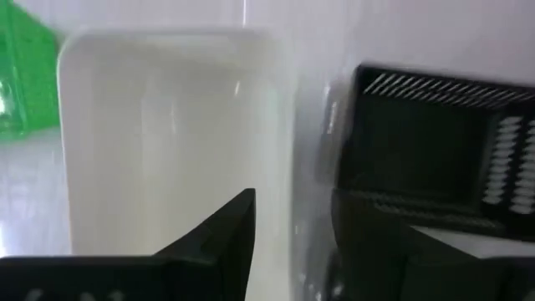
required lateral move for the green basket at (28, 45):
left
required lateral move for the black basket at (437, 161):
right
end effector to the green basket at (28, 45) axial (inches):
5.7
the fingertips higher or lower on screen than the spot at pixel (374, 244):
higher
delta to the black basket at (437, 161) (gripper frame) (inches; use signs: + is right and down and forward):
(5.8, 1.5, 5.5)
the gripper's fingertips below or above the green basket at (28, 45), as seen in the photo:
below
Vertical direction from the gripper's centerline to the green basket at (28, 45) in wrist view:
up
